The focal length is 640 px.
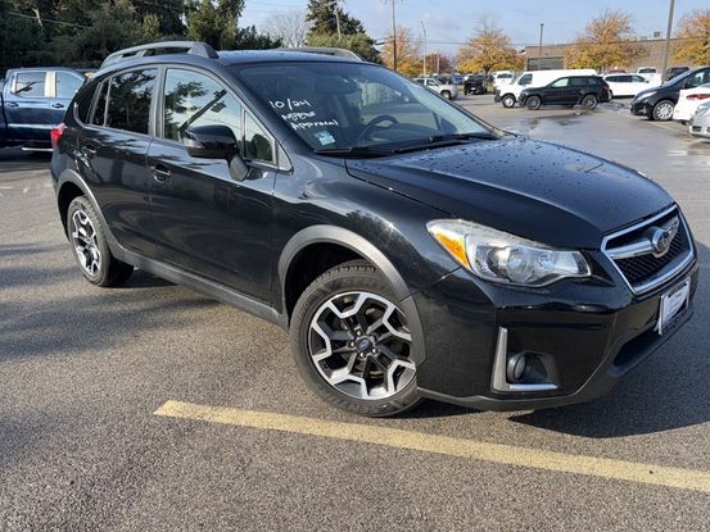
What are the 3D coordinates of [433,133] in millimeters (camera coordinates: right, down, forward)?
(466, -785, 3822)

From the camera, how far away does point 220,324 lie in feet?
14.3

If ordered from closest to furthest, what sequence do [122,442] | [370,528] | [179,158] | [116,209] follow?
[370,528], [122,442], [179,158], [116,209]

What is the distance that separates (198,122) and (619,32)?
3132 inches

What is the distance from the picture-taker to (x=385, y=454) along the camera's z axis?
2.83m

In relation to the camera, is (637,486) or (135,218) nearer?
(637,486)

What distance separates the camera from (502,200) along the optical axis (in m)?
2.75

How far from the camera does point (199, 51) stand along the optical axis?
397 centimetres

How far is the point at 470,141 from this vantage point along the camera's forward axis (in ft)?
12.4

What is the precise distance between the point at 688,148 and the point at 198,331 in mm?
12844

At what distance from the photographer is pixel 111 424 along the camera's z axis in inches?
124

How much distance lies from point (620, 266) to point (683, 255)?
0.67 meters

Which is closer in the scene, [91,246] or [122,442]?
[122,442]

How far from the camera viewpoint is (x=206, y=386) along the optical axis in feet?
11.5

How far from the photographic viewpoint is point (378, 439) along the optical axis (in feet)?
9.69

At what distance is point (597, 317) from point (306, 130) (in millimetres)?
1750

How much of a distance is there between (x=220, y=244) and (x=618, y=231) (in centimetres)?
209

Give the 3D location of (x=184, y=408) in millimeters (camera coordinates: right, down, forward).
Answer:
(-879, 734, 3284)

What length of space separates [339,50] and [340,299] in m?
2.55

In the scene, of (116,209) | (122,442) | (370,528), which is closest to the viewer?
(370,528)

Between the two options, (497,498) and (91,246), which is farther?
(91,246)

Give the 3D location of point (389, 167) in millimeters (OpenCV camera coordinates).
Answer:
(165, -469, 3055)

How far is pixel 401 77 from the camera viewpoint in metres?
4.62
